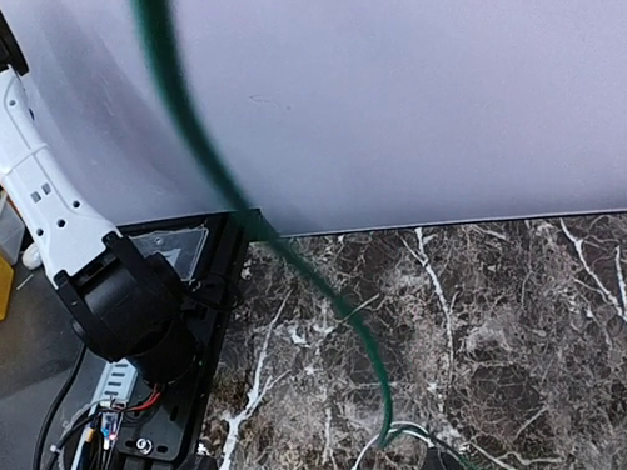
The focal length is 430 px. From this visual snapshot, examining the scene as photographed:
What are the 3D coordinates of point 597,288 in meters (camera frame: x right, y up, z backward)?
(0.269, -0.047, -0.343)

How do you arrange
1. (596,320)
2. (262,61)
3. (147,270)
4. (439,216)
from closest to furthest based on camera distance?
(147,270)
(596,320)
(262,61)
(439,216)

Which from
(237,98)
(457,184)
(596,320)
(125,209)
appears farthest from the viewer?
(125,209)

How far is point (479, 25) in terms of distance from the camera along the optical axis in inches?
13.38

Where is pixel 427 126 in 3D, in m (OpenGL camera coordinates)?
(0.116, 0.112, -0.422)

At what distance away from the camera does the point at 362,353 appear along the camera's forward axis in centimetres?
35.7

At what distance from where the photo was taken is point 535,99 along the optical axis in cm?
38.0

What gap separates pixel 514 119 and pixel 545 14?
0.381ft

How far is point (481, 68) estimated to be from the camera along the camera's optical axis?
36.9 centimetres

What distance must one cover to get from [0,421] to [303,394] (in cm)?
35.8

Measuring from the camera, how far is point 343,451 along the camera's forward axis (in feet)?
0.971

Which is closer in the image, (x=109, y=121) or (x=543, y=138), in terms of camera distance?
(x=543, y=138)

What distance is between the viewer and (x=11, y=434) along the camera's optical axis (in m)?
0.352

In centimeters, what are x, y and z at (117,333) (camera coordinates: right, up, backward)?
(-13.8, -6.7, -27.4)

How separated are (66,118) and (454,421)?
0.543 m

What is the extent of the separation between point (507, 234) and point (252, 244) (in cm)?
28.2

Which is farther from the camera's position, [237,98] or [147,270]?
[237,98]

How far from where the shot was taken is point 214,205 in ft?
1.783

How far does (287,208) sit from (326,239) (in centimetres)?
8.2

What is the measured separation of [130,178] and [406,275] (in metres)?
0.371

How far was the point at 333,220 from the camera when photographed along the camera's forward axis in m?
0.527

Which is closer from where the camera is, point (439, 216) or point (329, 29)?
point (329, 29)

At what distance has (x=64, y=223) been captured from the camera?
0.914 ft
